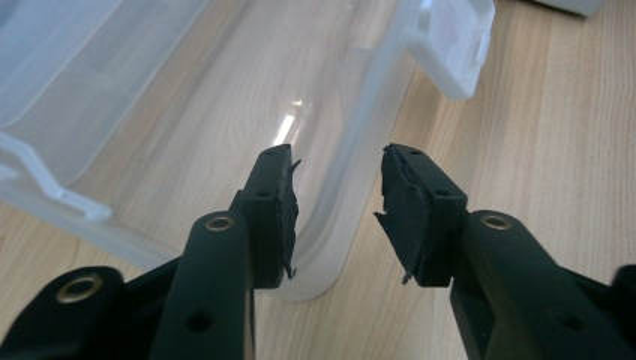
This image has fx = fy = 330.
### Measure the straight-line distance from the spot at (65, 218) to the spot at (152, 278).
[a] 104 mm [b] 226 mm [c] 493 mm
[b]

### Measure the straight-line distance from the spot at (303, 324) to the spot at (533, 21).
[a] 189 mm [b] 378 mm [c] 267 mm
[c]

### Measure the straight-line distance from the spot at (26, 291) to the spot at (419, 293).
[a] 369 mm [b] 788 mm [c] 252 mm [d] 539 mm
[c]

### Between the spot at (26, 291) and the spot at (303, 324), which is at greater depth?
[a] the spot at (26, 291) [b] the spot at (303, 324)
[a]

